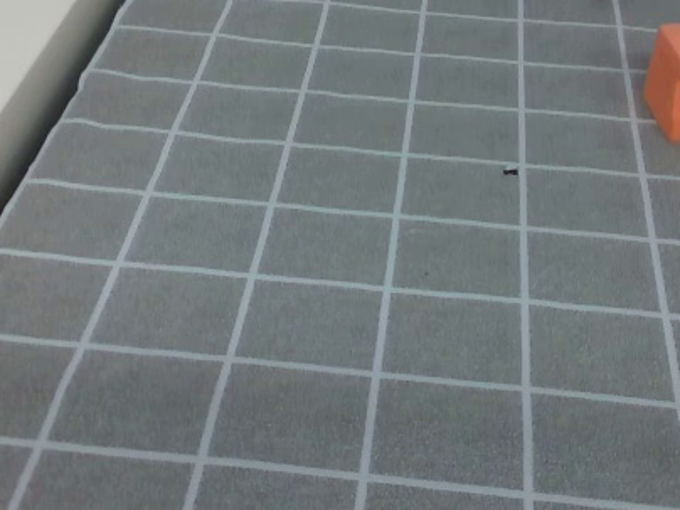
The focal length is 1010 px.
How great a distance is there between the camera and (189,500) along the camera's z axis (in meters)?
0.307

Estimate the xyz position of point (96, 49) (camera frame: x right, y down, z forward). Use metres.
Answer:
(-0.120, -0.101, 0.503)

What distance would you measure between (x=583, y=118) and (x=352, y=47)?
118 mm

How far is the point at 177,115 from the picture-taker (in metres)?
0.450

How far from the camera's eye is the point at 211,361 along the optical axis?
34.5 centimetres

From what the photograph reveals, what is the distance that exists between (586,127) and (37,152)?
239 mm

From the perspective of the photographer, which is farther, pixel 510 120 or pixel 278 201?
pixel 510 120

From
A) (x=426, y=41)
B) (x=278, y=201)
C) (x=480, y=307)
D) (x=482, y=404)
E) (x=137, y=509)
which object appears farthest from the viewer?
(x=426, y=41)

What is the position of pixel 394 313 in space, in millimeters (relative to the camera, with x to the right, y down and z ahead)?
(19, 21, 360)

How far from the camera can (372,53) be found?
0.488 m

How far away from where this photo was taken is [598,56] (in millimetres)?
485

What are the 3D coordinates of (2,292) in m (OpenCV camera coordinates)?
(-0.120, 0.013, 0.370)

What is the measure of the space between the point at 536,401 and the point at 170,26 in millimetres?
279

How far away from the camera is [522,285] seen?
37.1cm

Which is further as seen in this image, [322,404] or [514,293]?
[514,293]

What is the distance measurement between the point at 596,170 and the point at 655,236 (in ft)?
0.143

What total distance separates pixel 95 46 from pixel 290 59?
0.328ft

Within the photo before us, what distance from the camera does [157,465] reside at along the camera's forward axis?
31.5cm

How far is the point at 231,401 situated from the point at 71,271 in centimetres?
8.7

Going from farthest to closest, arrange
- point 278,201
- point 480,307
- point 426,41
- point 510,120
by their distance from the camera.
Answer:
point 426,41 > point 510,120 > point 278,201 > point 480,307

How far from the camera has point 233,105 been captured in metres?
0.455

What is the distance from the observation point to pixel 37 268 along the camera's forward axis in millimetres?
378

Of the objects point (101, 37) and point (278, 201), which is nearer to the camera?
point (278, 201)
